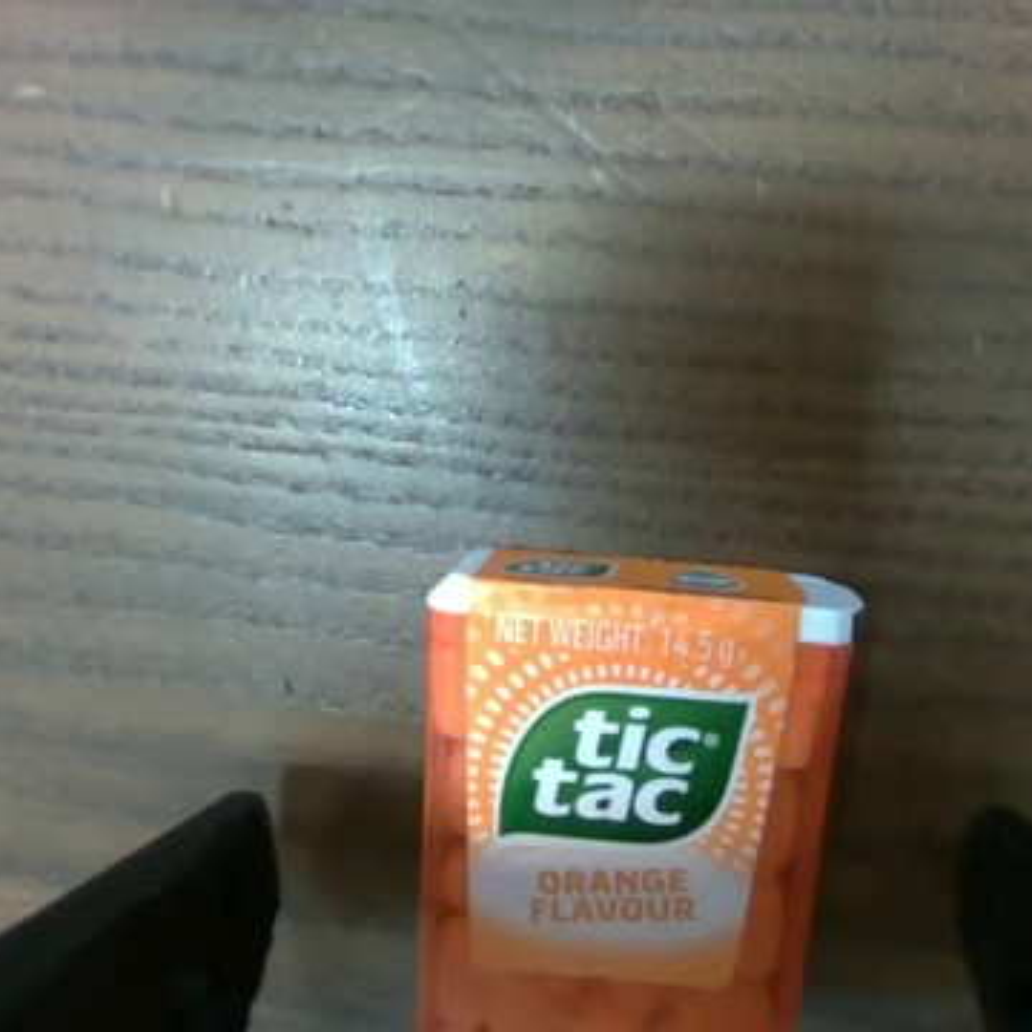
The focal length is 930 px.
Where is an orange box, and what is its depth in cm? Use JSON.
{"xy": [634, 675], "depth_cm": 8.2}
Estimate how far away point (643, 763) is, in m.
0.083
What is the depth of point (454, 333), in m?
0.093
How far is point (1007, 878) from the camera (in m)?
0.083
